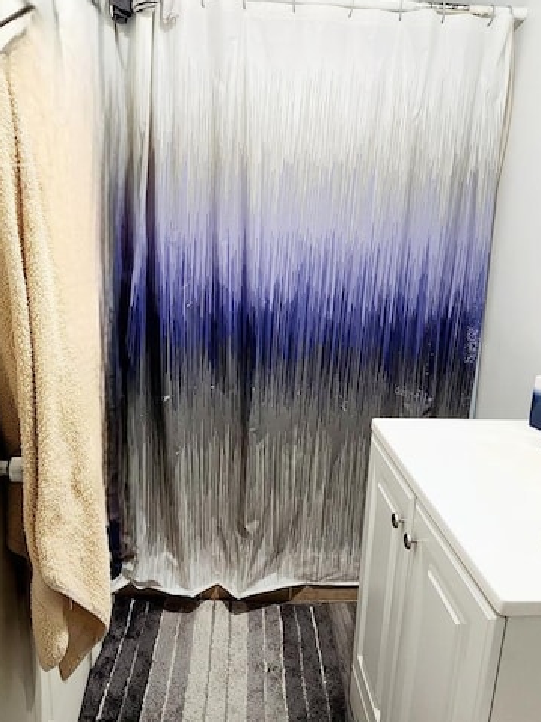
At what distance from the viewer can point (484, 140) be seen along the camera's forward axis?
5.59 ft

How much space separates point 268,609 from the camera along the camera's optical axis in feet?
6.50

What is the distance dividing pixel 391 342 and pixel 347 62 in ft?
2.91

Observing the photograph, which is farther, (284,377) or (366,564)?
(284,377)

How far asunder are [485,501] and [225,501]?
1.02 m

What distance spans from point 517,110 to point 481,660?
152 centimetres

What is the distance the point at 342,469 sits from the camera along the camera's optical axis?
6.38ft

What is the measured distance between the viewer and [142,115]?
154 cm

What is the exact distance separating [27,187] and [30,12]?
0.37m

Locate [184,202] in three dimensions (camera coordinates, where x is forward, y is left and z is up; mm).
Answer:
(1622, 270, 489)

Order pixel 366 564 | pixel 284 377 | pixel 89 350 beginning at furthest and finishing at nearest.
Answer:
1. pixel 284 377
2. pixel 366 564
3. pixel 89 350

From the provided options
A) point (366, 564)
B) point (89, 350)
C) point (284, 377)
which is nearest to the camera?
point (89, 350)

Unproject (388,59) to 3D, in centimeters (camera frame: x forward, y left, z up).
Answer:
(162, -35, 91)

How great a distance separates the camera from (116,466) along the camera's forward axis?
5.98 feet

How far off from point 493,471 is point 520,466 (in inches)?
3.3

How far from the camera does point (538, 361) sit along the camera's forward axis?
157 centimetres

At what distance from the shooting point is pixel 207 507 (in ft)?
6.22

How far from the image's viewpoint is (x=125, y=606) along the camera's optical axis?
194 centimetres

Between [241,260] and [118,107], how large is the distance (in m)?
0.58

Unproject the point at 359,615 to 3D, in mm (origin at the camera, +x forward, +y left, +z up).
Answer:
(1549, -238, -702)

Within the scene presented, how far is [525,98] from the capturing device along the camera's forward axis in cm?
162

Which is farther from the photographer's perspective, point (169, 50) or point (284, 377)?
point (284, 377)

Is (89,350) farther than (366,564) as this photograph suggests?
No
